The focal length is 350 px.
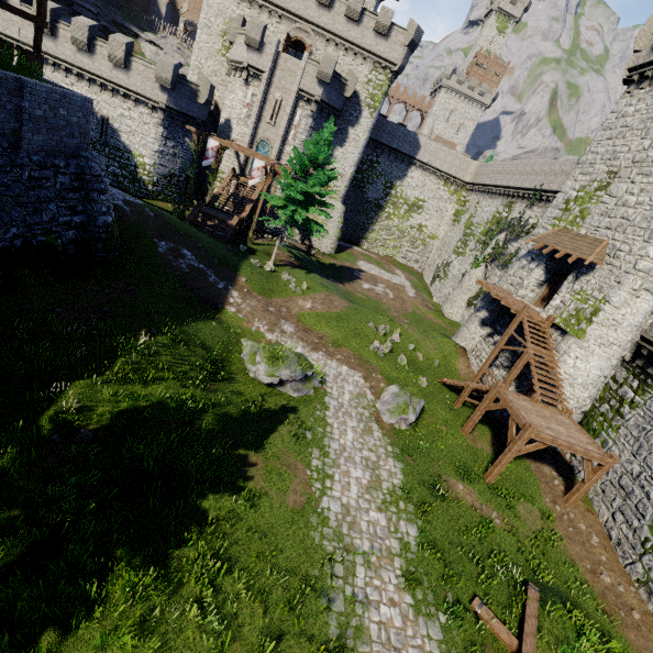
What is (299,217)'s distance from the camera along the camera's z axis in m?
25.0

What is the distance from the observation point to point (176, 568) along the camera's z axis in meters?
8.00

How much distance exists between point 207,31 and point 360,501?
143 feet

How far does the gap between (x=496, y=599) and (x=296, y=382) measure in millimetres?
10100

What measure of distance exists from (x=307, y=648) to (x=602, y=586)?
11642 mm

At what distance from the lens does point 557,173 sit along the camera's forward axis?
96.8 feet

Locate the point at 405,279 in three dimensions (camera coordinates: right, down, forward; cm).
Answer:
(959, -574, 4352)

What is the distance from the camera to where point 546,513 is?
14671 millimetres

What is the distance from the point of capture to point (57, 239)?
1325 cm

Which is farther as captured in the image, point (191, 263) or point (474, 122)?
point (474, 122)

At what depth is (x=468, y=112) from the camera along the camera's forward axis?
74.3 m

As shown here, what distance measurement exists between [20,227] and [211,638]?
13.4m

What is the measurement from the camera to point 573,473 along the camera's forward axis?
18.1 m

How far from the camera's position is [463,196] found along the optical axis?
157 ft

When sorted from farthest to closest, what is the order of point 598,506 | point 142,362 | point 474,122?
1. point 474,122
2. point 598,506
3. point 142,362

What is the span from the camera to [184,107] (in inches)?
1232

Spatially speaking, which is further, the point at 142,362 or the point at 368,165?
the point at 368,165

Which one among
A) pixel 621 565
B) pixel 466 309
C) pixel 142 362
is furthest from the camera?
pixel 466 309

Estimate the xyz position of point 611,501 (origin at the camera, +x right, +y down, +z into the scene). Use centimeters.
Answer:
(1233, 760, 1561)

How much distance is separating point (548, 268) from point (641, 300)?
258 inches

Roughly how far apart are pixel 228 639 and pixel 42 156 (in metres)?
15.3

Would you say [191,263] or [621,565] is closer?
[621,565]

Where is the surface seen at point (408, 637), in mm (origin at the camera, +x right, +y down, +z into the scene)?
(2027, 7739, 8829)
